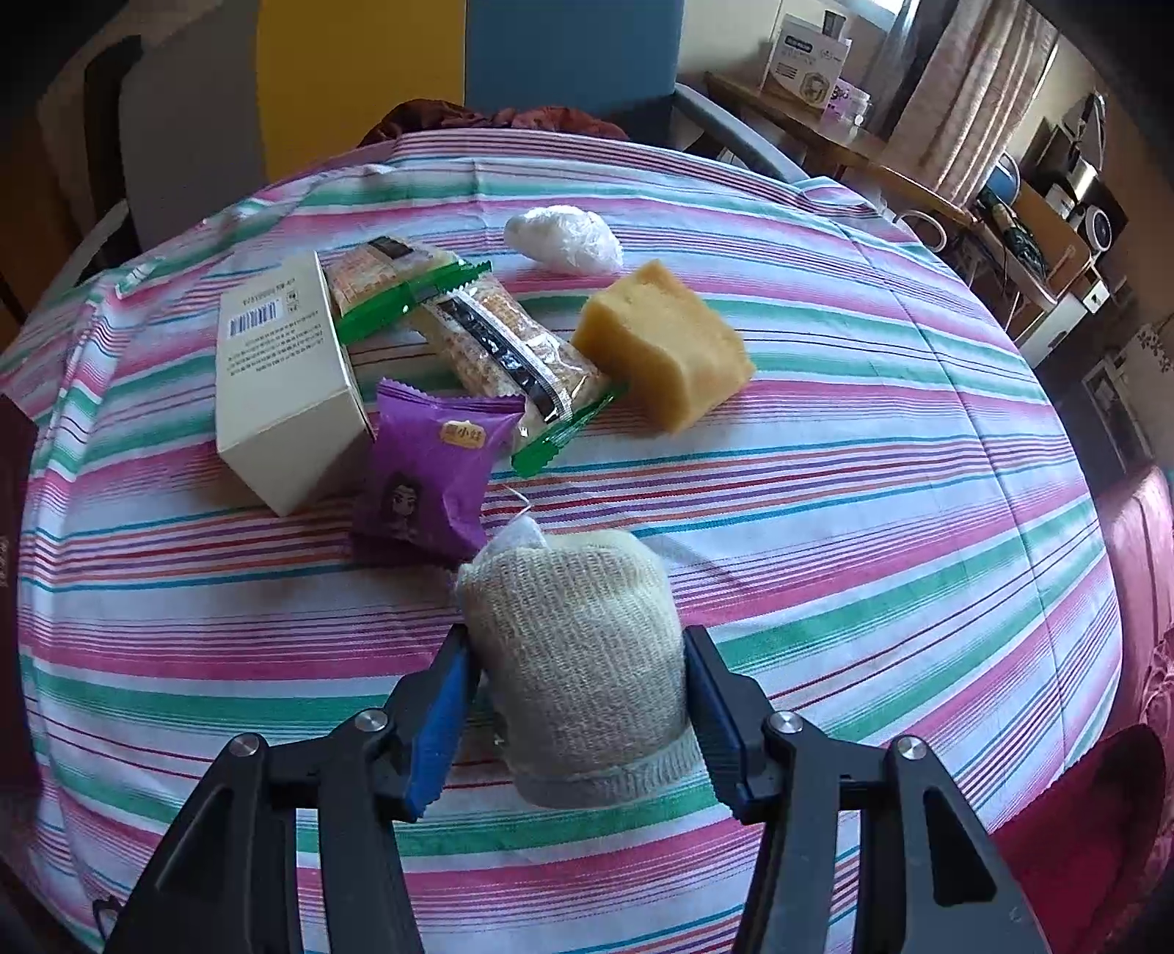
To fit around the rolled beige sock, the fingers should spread 0.050 m.
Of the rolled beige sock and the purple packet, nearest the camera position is the rolled beige sock.
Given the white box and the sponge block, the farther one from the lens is the sponge block.
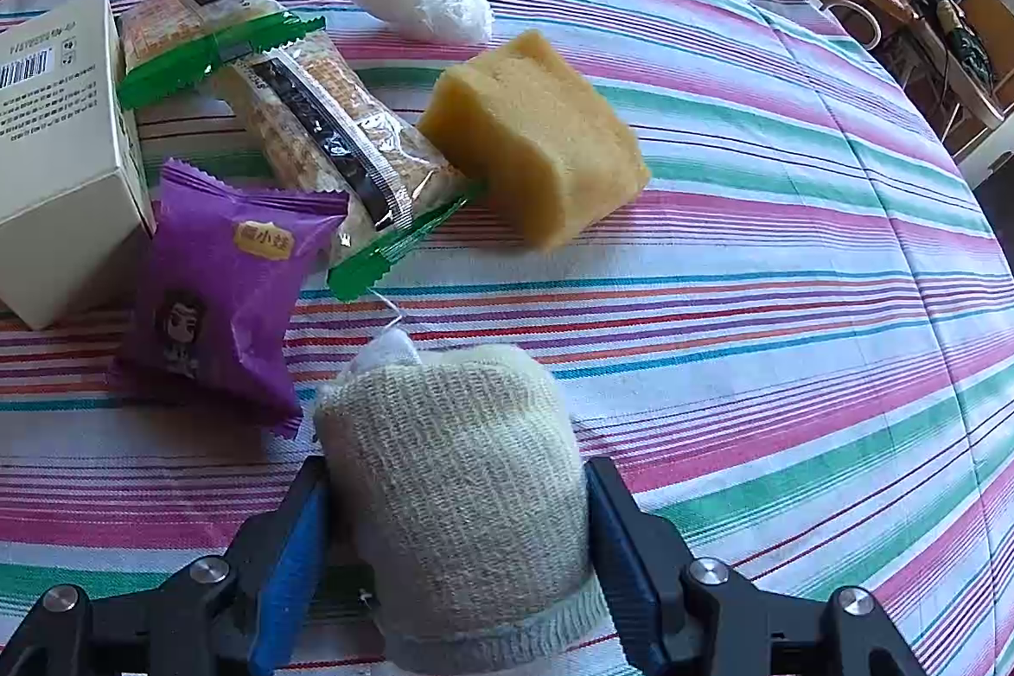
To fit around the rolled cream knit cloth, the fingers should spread 0.051 m.
